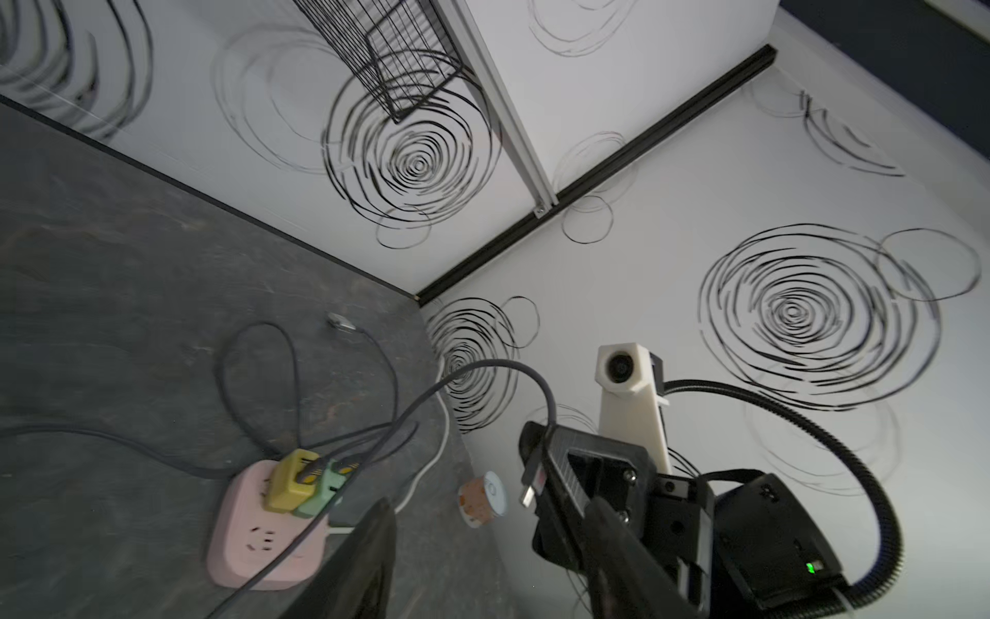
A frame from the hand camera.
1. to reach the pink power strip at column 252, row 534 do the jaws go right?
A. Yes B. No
B
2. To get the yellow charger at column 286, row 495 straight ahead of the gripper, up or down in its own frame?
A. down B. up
A
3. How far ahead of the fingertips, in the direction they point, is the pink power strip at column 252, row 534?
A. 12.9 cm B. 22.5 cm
A
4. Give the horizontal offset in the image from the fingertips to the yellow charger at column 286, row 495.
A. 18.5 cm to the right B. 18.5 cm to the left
B
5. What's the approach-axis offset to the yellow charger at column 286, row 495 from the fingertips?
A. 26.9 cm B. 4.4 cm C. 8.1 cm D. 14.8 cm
D
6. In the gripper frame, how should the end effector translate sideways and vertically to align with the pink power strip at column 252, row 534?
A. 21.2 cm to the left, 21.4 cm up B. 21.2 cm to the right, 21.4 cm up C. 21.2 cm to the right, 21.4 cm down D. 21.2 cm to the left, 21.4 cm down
D
